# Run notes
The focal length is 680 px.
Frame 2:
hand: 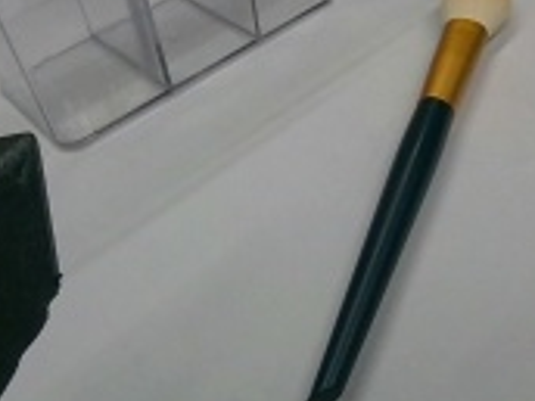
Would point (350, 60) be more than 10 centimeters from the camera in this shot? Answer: yes
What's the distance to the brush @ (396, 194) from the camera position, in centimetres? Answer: 18.6 centimeters
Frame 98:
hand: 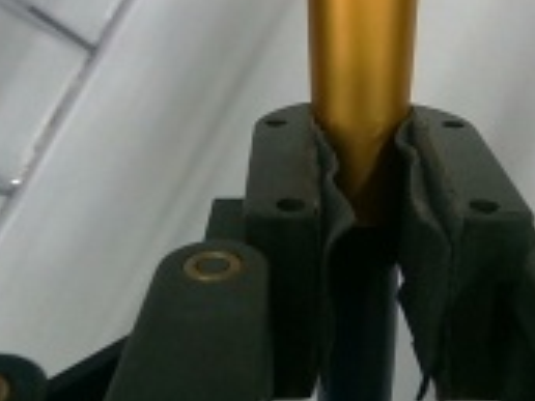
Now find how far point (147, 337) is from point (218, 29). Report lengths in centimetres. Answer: 12.4 centimeters
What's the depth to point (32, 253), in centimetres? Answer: 17.8 centimeters
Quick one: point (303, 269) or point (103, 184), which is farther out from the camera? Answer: point (103, 184)
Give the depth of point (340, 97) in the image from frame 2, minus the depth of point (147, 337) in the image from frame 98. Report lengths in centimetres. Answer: 16.8 centimeters
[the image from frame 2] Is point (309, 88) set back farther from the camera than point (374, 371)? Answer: yes
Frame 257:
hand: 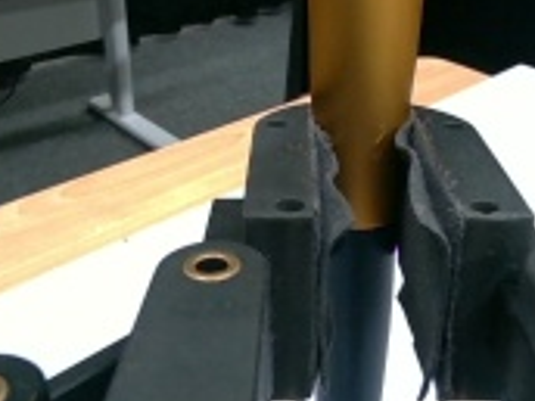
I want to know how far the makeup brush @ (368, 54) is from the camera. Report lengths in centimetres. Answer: 9.2 centimeters
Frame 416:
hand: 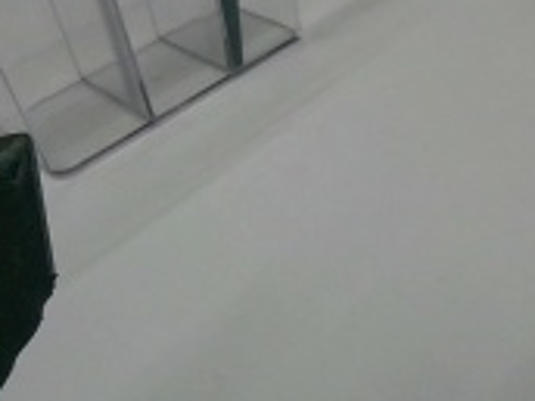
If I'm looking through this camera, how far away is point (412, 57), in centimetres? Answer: 27.7 centimeters
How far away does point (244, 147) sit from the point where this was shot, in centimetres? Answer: 24.8 centimeters
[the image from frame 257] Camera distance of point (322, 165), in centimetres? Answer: 9.6 centimeters
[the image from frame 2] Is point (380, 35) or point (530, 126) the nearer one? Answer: point (530, 126)
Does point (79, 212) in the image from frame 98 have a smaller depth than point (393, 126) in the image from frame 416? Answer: yes
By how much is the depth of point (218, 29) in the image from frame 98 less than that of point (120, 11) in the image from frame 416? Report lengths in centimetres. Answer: 6.3 centimeters
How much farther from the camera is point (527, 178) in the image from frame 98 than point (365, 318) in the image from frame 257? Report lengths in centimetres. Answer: 4.4 centimeters
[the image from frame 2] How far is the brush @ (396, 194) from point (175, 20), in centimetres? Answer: 10.0 centimeters
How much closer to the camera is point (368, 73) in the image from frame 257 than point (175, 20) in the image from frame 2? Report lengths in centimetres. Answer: 13.7 centimeters
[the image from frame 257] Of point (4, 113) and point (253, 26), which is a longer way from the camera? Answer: point (253, 26)
